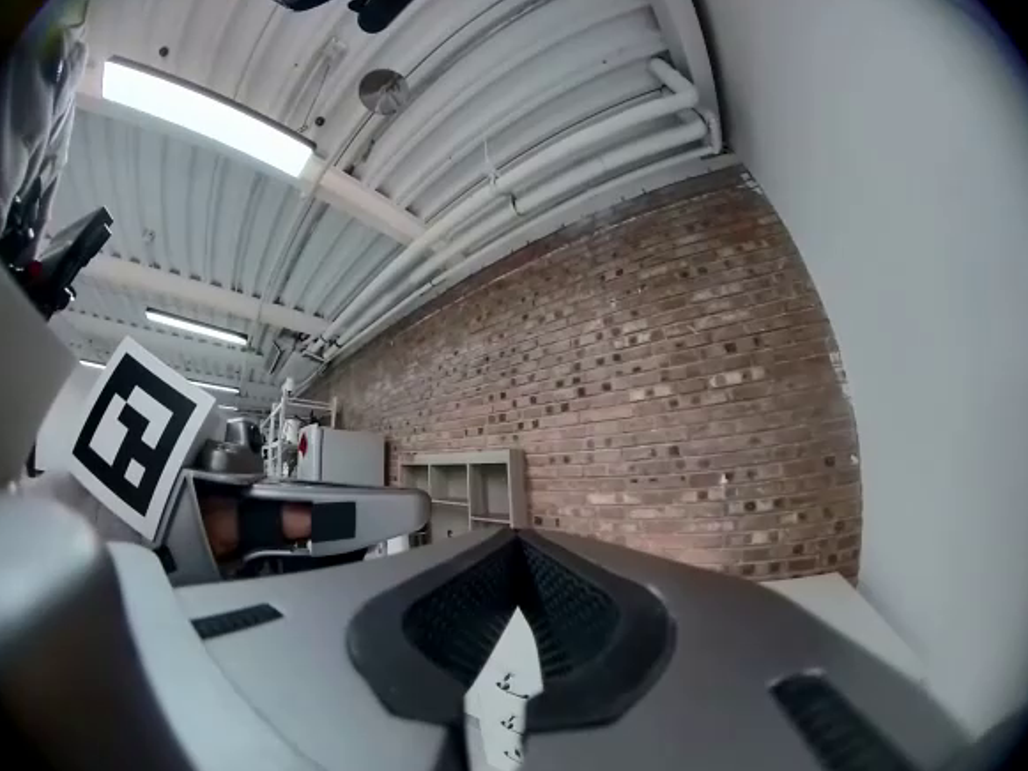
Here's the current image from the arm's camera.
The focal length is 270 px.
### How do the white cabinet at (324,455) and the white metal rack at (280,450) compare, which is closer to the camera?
The white cabinet

